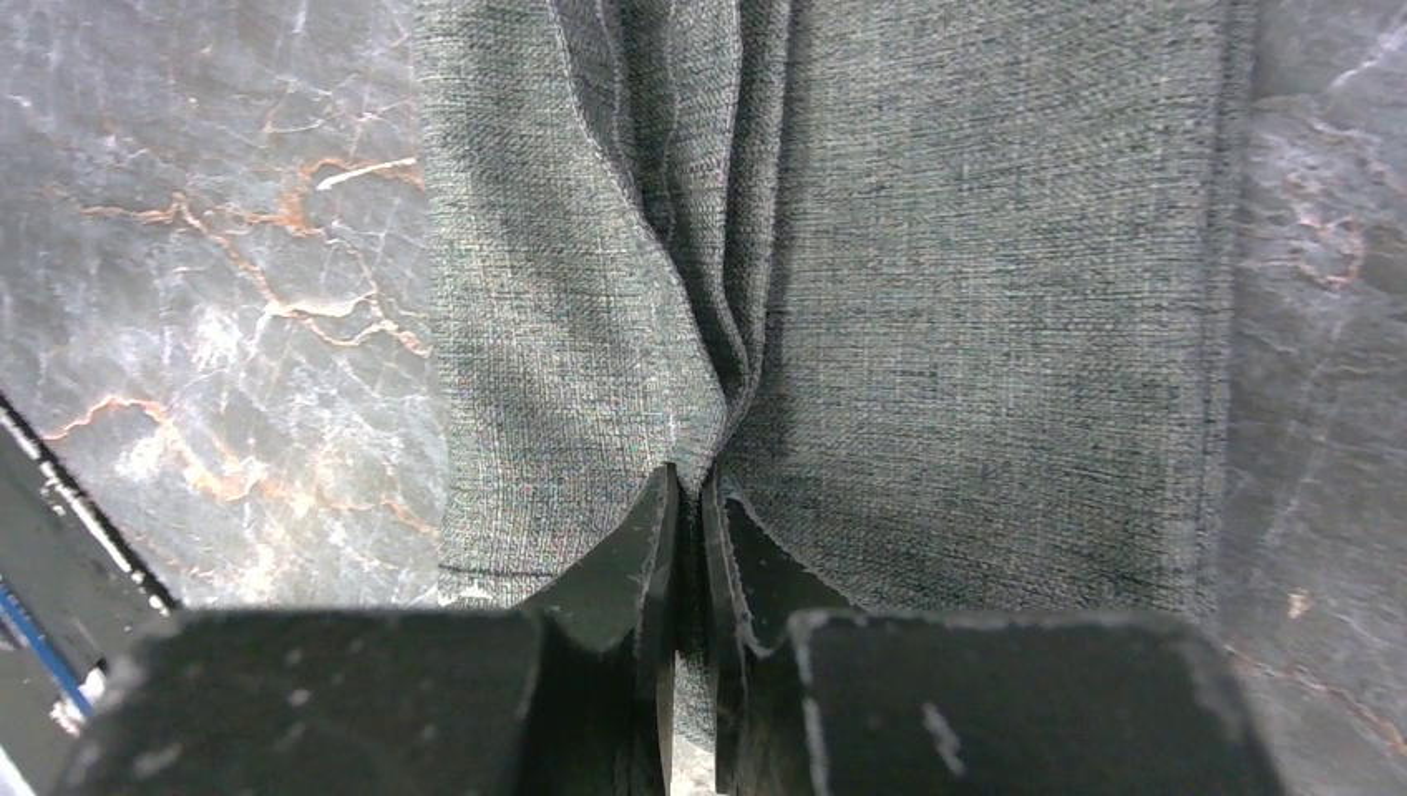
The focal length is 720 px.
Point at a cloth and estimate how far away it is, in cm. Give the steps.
Position in the image: (833, 244)
Edges: (437, 311), (1228, 311)
Apparent span = 1228 - 437 = 791 px
Actual span ~ 15.2 cm
Depth = focal length * actual span / apparent span = 720 * 15.2 / 791 = 13.8 cm
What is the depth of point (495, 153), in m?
0.152
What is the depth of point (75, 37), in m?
0.220
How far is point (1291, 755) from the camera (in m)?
0.127
